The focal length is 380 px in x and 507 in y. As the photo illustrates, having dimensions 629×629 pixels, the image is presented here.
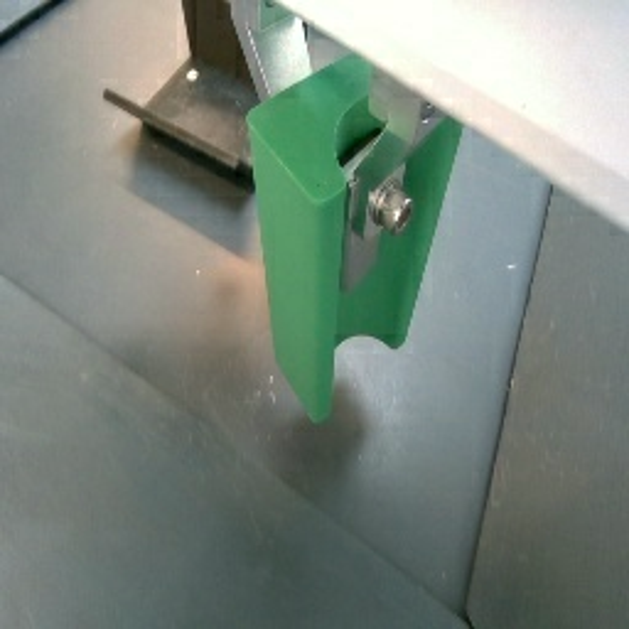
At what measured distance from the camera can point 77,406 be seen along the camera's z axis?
185 mm

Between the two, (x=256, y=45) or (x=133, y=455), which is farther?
(x=133, y=455)

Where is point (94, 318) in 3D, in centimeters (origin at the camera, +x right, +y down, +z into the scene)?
(-14.0, 0.2, 25.1)

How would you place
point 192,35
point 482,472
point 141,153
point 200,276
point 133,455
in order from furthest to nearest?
1. point 192,35
2. point 141,153
3. point 200,276
4. point 482,472
5. point 133,455

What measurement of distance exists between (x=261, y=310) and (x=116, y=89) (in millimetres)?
227

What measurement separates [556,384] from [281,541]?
162mm

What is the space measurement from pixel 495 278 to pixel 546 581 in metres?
0.154

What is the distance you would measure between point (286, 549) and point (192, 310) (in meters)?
0.135

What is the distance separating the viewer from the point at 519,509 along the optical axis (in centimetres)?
18.9

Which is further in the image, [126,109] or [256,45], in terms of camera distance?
[126,109]

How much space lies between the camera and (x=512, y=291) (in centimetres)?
26.9

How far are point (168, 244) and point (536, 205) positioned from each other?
286 mm

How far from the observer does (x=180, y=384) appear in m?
0.234

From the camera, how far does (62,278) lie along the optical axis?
262 mm

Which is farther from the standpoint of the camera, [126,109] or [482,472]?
[126,109]

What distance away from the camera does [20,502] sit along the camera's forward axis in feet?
0.452

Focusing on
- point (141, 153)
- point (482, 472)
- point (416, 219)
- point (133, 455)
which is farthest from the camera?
point (141, 153)

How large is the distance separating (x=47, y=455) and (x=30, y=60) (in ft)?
1.116

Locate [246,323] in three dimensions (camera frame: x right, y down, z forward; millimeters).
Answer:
(-40, 4, 253)

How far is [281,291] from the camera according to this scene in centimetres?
14.6

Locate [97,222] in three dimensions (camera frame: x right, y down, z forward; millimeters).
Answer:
(-157, -52, 284)

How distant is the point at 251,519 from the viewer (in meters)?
0.175

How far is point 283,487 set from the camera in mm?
202
